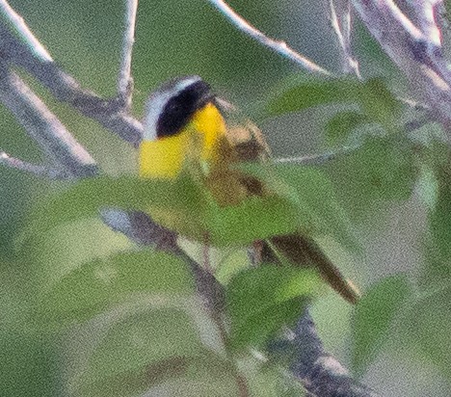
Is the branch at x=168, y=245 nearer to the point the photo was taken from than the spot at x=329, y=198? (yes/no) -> No.
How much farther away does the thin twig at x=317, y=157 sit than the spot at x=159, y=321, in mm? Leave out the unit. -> 114
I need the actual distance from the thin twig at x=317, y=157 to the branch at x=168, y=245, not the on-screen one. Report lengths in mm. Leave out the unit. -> 63
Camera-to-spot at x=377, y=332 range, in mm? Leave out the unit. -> 289
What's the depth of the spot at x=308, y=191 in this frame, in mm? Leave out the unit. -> 286
